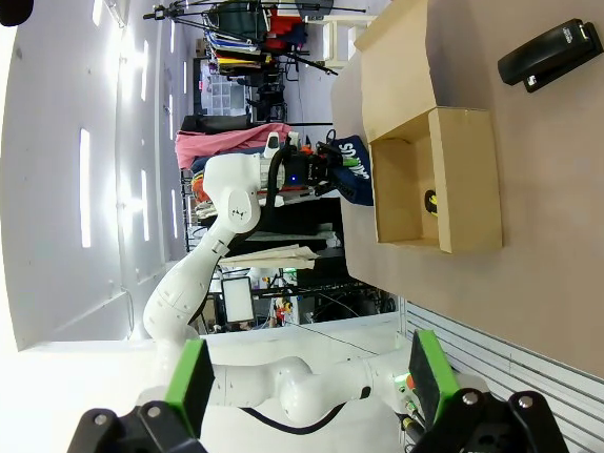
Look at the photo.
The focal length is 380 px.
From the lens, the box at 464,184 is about 0.4m away.
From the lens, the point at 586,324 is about 0.3m away.
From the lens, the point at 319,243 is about 2.2m away.
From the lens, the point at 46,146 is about 2.4m away.
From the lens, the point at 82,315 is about 2.8m away.
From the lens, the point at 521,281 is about 0.4m away.
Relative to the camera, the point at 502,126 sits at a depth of 0.4m.
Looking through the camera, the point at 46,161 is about 2.4m away.
